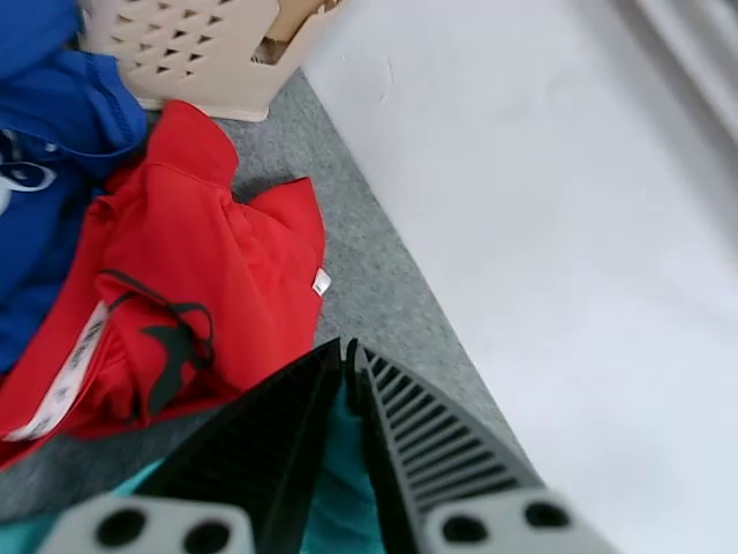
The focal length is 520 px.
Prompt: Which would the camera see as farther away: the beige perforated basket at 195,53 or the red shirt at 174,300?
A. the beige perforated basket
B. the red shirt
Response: A

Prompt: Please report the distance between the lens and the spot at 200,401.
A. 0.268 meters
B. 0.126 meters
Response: A

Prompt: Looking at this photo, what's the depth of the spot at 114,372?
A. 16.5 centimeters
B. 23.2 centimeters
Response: B

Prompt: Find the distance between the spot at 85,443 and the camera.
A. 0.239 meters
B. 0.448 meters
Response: A

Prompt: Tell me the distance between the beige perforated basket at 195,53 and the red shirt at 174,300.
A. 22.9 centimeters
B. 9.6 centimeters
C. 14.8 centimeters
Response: C

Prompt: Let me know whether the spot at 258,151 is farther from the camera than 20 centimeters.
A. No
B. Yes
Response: B

